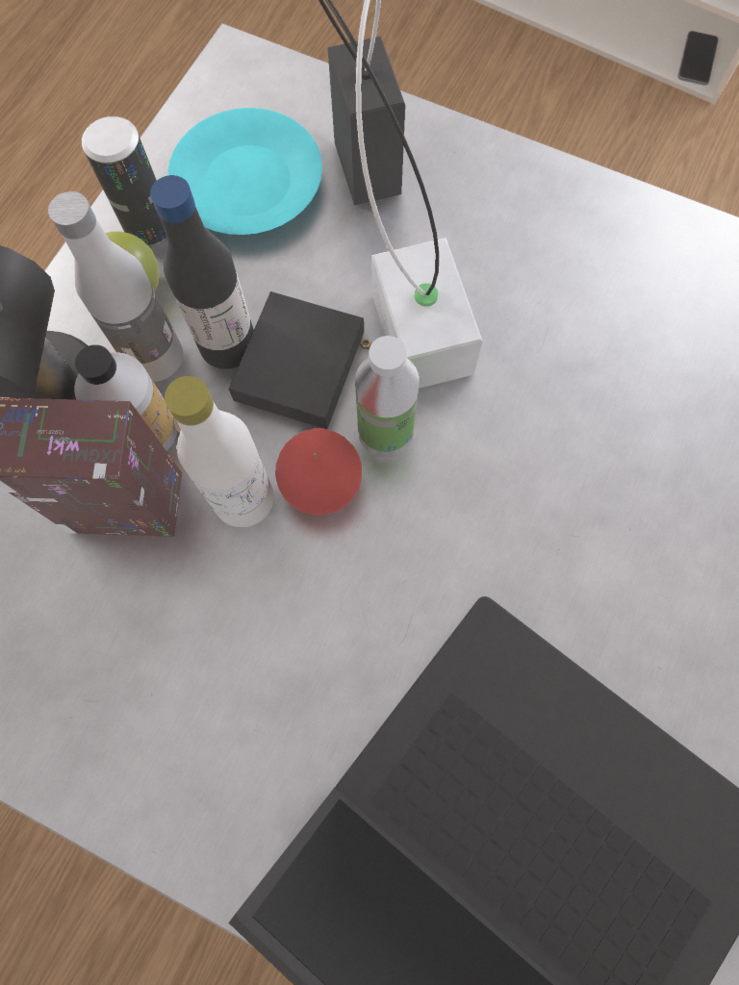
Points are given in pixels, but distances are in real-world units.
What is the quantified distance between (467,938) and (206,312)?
554mm

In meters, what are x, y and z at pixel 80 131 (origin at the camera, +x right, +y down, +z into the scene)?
(-0.646, -0.808, 1.709)

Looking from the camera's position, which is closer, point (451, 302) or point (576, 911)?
point (576, 911)

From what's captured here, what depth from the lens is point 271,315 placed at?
772 millimetres

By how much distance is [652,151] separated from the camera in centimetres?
167.6

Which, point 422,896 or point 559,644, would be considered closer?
point 422,896

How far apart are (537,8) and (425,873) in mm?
1892

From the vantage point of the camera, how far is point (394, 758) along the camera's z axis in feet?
2.153

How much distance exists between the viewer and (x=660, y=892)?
2.043 feet

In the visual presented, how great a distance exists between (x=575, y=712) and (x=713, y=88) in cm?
162.6

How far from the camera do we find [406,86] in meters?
1.739

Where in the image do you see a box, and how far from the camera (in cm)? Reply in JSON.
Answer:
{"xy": [297, 360], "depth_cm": 75.6}

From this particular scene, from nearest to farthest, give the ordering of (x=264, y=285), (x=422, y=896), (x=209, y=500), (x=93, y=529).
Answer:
(x=422, y=896)
(x=209, y=500)
(x=93, y=529)
(x=264, y=285)

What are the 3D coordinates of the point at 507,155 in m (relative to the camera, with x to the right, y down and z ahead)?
(0.156, -0.382, 0.865)

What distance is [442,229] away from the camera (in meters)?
0.835

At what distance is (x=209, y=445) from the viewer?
1.871 feet

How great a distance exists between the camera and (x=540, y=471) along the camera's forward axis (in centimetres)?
74.8

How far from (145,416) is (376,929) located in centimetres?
45.0
